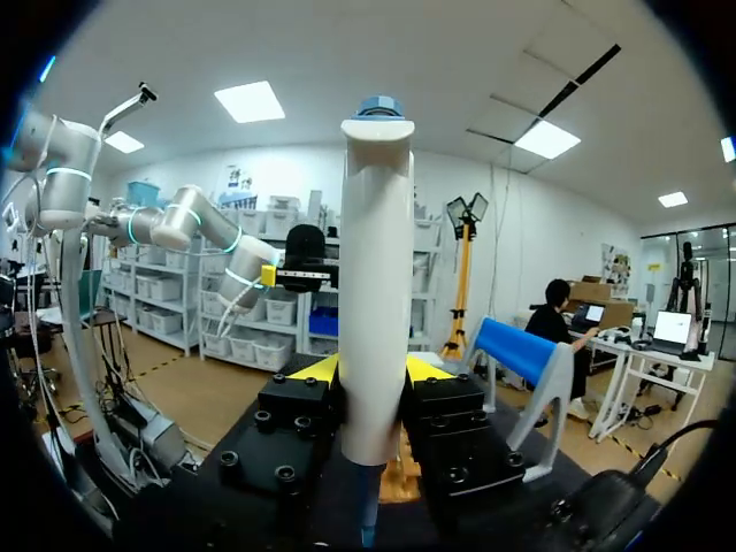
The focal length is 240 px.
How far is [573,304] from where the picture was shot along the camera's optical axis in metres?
2.34

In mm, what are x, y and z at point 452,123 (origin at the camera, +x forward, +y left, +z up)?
(2028, -797, 1447)

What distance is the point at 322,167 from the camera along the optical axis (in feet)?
8.60

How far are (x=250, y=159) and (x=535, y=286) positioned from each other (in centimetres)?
404.7

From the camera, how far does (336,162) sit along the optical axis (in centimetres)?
262.7

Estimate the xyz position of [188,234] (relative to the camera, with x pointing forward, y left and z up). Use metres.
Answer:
(0.522, 0.509, 0.094)

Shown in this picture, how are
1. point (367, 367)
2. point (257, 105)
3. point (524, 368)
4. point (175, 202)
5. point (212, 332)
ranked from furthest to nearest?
point (212, 332) > point (257, 105) > point (175, 202) > point (524, 368) > point (367, 367)

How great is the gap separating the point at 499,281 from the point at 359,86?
8.416ft

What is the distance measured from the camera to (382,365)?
0.08 meters

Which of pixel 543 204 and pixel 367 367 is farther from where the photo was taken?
pixel 543 204

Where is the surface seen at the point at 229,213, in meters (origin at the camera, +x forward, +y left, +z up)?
(2.083, 1.433, 0.549)

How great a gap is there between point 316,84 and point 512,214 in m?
2.66

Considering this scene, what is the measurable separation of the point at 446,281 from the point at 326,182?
5.745ft

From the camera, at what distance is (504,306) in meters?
2.63

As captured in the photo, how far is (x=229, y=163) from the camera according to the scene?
8.505 ft

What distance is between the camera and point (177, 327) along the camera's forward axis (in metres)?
2.27

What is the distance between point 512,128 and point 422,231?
57.59 inches

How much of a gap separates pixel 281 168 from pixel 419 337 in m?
2.44

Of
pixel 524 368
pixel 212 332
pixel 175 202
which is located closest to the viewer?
pixel 524 368

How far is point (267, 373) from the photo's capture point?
2086 millimetres

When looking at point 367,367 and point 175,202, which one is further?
point 175,202

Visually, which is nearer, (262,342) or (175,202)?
(175,202)

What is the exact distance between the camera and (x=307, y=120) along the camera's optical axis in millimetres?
2157
